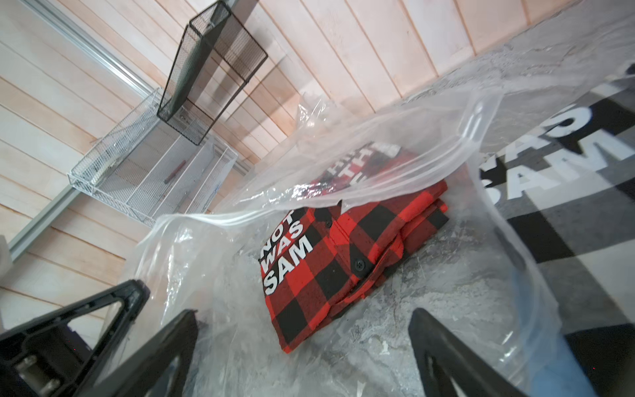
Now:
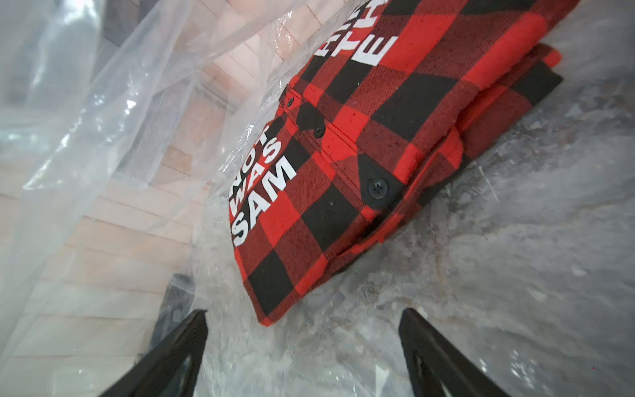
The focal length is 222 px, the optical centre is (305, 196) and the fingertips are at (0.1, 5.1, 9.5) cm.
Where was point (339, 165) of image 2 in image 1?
[339, 248]
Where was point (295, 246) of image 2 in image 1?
[310, 296]
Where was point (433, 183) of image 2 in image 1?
[389, 265]
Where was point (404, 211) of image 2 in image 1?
[374, 279]
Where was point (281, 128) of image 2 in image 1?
[303, 215]
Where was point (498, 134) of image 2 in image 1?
[423, 241]
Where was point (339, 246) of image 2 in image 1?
[337, 298]
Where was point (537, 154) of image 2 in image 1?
[442, 254]
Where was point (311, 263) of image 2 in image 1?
[320, 308]
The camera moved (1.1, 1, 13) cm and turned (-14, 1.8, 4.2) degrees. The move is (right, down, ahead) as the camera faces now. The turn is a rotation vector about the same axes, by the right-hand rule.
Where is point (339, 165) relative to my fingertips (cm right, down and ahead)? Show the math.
Match in image 1: (339, 248)
Lens distortion: small, but non-square pixels can throw off triangulation
Depth by eye ≈ 17.0 cm
Right of the camera ≈ 2.6 cm
Down from the camera ≈ -2.2 cm
From the fingertips = (right, down, depth) - fingertips = (2.6, -2.2, 17.0) - (0.1, 5.1, 9.5) = (2.5, -7.3, 7.5) cm
Is that point where the fingertips would close? no
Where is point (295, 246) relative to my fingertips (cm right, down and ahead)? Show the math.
Match in image 1: (310, 296)
Lens distortion: small, but non-square pixels can throw off triangulation
Depth by eye ≈ 18.2 cm
Right of the camera ≈ -0.8 cm
Down from the camera ≈ 3.9 cm
From the fingertips = (right, down, depth) - fingertips = (-0.8, 3.9, 18.2) - (0.1, 5.1, 9.5) = (-0.9, -1.2, 8.7) cm
Is that point where the fingertips would close? no
